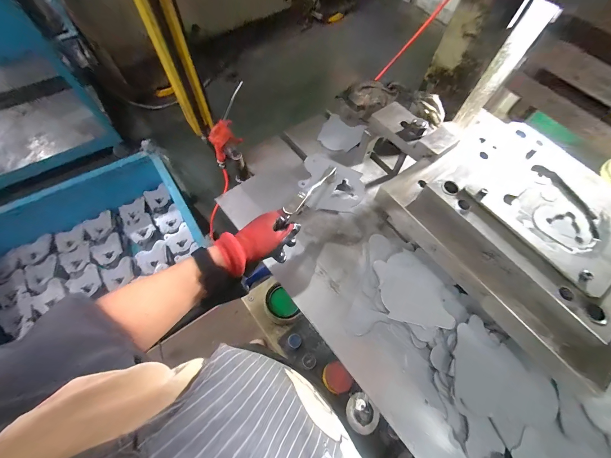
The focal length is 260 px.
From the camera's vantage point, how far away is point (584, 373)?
0.38 meters

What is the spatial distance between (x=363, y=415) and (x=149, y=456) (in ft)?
1.59

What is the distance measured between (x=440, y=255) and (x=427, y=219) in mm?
72

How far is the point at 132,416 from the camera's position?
0.15 m

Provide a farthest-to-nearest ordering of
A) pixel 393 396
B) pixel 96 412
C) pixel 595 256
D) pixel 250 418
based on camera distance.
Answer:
pixel 393 396 > pixel 595 256 > pixel 250 418 > pixel 96 412

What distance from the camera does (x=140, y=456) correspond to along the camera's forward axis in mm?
144

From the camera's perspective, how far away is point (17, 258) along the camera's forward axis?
1.24 meters

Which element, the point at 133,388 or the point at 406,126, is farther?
the point at 406,126

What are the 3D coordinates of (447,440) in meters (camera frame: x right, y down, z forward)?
(0.247, 0.368, 0.460)

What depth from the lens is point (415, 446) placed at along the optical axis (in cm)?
46.6

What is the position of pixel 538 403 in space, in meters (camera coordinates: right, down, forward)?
(0.410, 0.307, 0.465)

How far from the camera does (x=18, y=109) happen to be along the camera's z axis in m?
1.76

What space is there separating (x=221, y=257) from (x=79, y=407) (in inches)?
9.06

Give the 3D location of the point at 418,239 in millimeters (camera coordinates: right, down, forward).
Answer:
(217, 20, 509)

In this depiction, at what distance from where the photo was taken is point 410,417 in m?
0.48

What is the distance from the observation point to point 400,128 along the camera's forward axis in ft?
1.97

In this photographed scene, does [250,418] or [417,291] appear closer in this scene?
[250,418]

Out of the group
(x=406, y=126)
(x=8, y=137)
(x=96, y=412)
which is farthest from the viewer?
(x=8, y=137)

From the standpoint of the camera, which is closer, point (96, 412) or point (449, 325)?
point (96, 412)

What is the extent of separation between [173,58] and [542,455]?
963 mm

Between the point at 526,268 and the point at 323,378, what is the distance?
423 millimetres

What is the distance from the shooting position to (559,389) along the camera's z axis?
470mm

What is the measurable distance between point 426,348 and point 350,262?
220 millimetres
